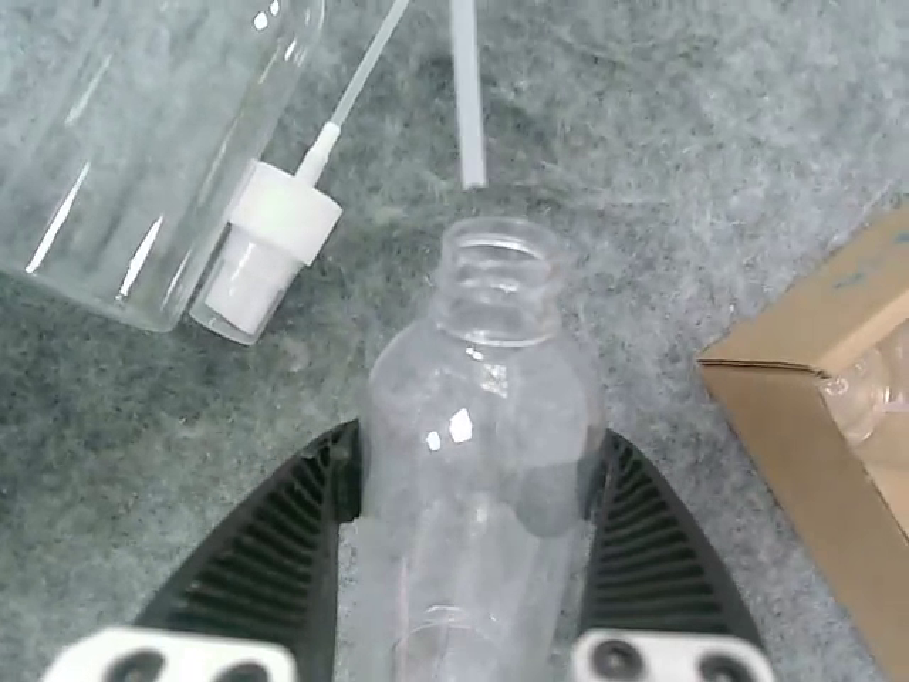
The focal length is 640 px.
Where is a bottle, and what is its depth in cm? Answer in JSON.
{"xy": [485, 429], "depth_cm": 12.4}
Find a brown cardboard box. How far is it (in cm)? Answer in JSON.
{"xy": [844, 496], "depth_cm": 15.5}
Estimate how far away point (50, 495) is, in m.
0.157
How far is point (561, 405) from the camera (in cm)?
12.8
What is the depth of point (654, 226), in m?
0.186
